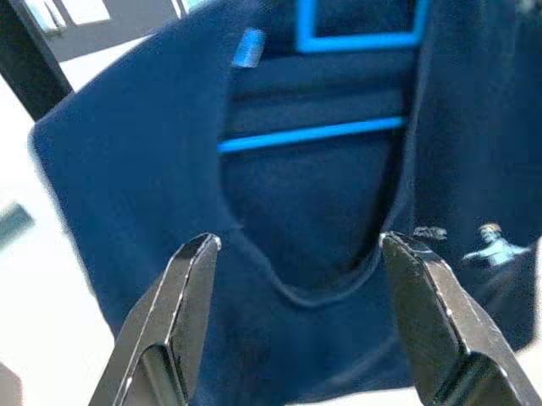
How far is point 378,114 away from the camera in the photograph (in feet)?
0.663

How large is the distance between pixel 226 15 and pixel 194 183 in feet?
0.253

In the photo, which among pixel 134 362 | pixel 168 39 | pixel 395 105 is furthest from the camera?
pixel 395 105

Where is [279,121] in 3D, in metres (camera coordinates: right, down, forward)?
(0.004, -0.044, 0.191)

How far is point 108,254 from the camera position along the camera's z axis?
0.172 metres

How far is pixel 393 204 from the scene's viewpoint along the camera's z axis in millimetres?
227

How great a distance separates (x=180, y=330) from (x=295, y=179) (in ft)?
0.483

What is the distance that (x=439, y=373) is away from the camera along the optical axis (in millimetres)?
76

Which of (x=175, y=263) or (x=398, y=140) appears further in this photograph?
(x=398, y=140)

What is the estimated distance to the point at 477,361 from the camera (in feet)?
0.215

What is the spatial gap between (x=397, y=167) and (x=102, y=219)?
0.175m

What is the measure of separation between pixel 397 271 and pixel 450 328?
0.030 meters

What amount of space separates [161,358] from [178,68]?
12.9 centimetres

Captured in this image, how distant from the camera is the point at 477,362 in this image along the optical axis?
0.066m

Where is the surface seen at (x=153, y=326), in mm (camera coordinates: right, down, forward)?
(-25, 26, 71)

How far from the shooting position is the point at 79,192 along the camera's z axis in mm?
166

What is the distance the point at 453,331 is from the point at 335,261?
14.9 centimetres

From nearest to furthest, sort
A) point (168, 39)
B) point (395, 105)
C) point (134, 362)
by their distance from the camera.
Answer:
point (134, 362) → point (168, 39) → point (395, 105)

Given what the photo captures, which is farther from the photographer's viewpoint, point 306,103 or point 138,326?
point 306,103

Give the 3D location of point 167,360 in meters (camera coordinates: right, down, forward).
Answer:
(-0.021, 0.033, 0.069)

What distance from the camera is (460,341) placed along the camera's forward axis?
6.7cm

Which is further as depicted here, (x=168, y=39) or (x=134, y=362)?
(x=168, y=39)

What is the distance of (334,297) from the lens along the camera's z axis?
0.224 meters
